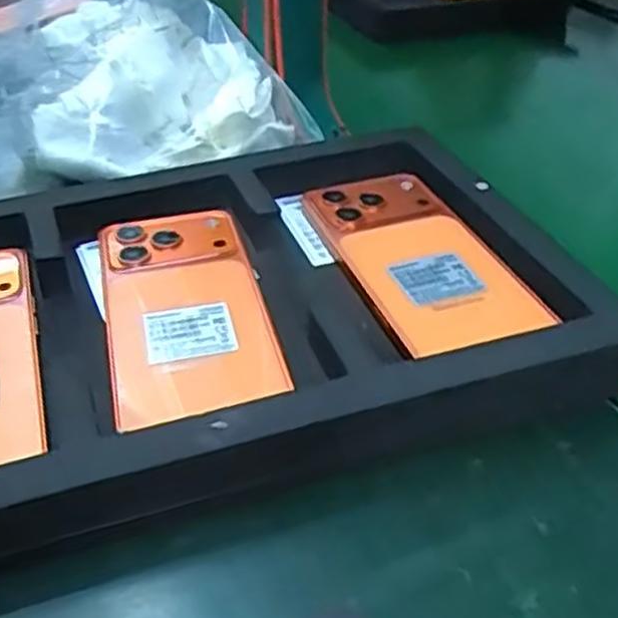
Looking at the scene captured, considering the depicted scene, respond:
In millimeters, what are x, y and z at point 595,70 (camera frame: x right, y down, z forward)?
(588, -491, 1620)

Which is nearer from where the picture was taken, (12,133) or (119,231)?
(119,231)

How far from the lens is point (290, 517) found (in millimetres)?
307

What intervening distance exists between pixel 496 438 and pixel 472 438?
0.43 inches

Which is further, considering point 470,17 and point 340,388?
point 470,17

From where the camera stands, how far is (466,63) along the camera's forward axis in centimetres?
87.9

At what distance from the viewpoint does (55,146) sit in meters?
0.470

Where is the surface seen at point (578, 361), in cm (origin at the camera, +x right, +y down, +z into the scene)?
(11.1, 2.2, 33.2)

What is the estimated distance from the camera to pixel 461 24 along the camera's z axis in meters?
0.797

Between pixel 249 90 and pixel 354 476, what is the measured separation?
0.955 feet

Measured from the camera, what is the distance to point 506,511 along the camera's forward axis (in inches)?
12.08

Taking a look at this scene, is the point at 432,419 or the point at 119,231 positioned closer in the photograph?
the point at 432,419

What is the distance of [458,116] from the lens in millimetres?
996

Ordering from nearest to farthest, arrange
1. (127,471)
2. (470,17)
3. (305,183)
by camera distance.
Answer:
(127,471) → (305,183) → (470,17)

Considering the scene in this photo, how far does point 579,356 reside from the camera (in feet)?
1.086

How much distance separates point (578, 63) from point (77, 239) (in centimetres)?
141.6

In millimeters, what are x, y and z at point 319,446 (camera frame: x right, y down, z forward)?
(4, 53, 305)

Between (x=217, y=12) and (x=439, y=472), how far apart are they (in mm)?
392

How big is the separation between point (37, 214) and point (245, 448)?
208 mm

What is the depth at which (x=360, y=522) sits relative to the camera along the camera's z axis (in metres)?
0.304

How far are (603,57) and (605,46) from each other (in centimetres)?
3.0

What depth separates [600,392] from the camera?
355 millimetres

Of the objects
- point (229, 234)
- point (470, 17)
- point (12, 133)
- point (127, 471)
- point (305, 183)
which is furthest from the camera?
point (470, 17)
